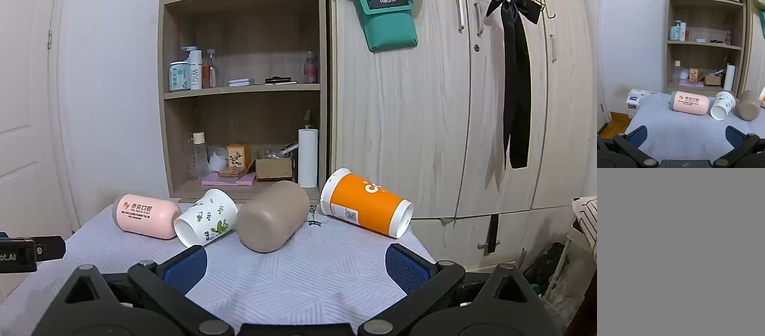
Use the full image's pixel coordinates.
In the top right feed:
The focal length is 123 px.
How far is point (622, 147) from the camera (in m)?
0.071
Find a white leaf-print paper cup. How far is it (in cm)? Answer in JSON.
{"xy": [723, 106], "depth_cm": 34.0}
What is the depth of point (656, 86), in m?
1.203
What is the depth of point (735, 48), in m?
0.666
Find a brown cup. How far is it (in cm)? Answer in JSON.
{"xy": [749, 108], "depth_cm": 33.7}
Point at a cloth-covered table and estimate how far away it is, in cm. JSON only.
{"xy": [683, 136], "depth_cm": 28.8}
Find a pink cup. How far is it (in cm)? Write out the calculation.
Pixel: (689, 103)
Edge pixels: (670, 99), (708, 106)
Size in pixels = √((708 − 670)² + (106 − 99)²) = 39 px
Physical size ≈ 11.7 cm
Distance = focal length × physical size / size in pixels = 123 × 11.7 / 39 = 36.9 cm
